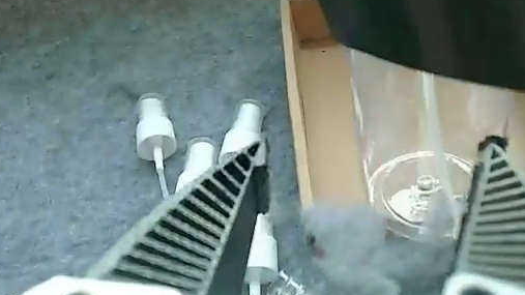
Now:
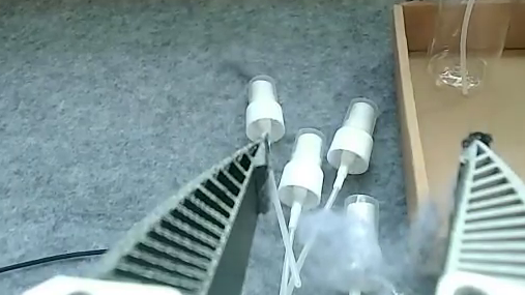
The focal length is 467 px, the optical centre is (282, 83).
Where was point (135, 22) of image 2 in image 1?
[15, 58]
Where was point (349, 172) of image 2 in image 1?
hidden
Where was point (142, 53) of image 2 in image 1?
[26, 90]
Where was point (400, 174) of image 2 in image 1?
[291, 164]
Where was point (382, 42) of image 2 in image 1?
[266, 41]
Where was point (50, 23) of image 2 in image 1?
out of view
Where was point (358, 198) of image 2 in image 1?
hidden
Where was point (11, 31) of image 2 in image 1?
out of view
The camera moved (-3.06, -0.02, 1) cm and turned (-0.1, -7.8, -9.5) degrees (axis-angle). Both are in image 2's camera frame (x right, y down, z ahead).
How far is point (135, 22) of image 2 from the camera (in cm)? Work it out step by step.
Same point in image 1: (15, 58)
Lens distortion: small
Corrected for the turn = (15, 58) rotated by (0.1, 7.8, 9.5) degrees = (101, 23)
Disparity in x = 101 − 135 = -34 px
Pixels from centre = 101 − 282 = -181 px
Depth = (focal length × move right − pixels from centre × move ahead) ÷ disparity = (467 × (-3.06) − (-181) × 1) ÷ (-34) = (-1429.02 − (-181)) ÷ (-34) = -1248.02 ÷ (-34) = 36.7 cm
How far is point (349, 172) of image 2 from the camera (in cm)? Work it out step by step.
Same point in image 1: hidden, so can't triangulate
Estimated depth ≈ 25.5 cm
